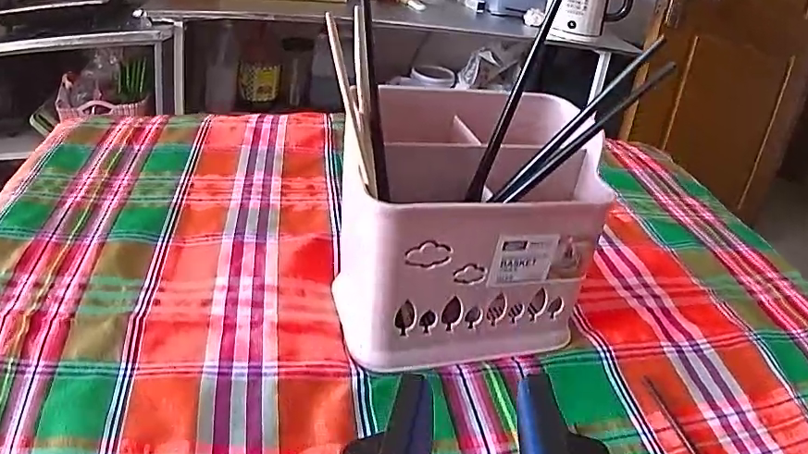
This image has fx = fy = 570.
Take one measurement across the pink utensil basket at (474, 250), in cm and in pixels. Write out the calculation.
Real size ≈ 17.3 cm
Opposite edges: (462, 365), (487, 91)
Size in pixels = √((487 − 462)² + (365 − 91)²) = 275 px
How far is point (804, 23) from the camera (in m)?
1.550
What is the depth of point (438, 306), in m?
0.317
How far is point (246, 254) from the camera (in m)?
0.383
